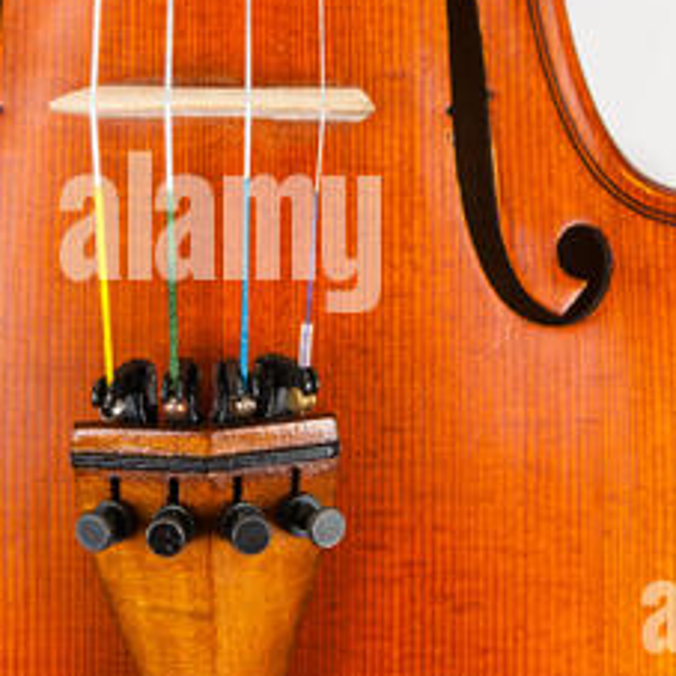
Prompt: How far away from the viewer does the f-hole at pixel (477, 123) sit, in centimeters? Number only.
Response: 20.5

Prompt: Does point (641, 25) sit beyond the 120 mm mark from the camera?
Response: yes

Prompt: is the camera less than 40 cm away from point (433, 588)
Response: yes

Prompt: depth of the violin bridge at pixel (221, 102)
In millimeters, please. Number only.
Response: 191

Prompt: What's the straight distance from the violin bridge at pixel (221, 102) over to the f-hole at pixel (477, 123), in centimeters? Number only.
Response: 4.1

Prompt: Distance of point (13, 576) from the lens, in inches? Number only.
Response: 7.7

